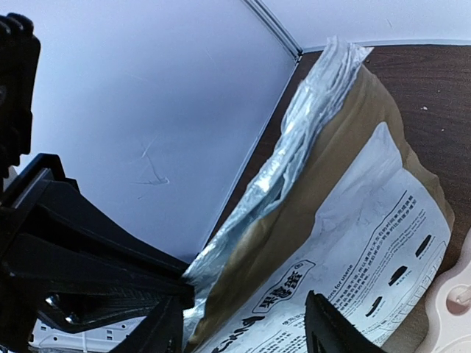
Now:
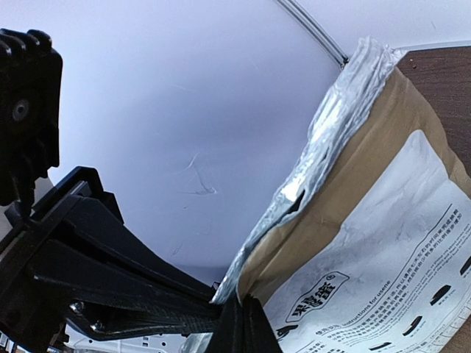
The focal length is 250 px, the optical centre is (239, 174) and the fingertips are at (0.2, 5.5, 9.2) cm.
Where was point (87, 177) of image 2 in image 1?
[50, 164]
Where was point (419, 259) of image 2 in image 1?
[377, 243]
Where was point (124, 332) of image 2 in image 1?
[99, 320]
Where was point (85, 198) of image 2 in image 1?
[55, 181]
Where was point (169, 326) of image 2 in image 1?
[143, 308]
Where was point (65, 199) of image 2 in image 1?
[35, 184]
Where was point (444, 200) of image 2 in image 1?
[399, 187]
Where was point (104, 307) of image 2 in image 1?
[79, 296]
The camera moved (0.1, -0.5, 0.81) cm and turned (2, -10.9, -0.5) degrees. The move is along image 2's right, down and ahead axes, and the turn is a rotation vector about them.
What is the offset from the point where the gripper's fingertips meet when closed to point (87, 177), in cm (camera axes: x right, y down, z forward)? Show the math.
Same point in image 1: (50, 164)
Lens distortion: too large to triangulate
Estimated depth ~ 12.9 cm
Right of the camera ~ -8.9 cm
Down from the camera ~ 0.2 cm
From the fingertips = (right, down, depth) - fingertips = (-8.9, 0.2, 12.9) - (0.2, 5.5, 9.2) = (-9.1, -5.3, 3.7) cm
Is that point where the fingertips would close? no
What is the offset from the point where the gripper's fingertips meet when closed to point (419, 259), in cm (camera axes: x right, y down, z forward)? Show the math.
Same point in image 1: (377, 243)
Lens distortion: too large to triangulate
Estimated depth ~ 11.6 cm
Right of the camera ~ 10.8 cm
Down from the camera ~ 5.1 cm
From the fingertips = (right, down, depth) - fingertips = (10.8, 5.1, 11.6) - (0.2, 5.5, 9.2) = (10.6, -0.4, 2.4) cm
Is that point where the fingertips would close? no
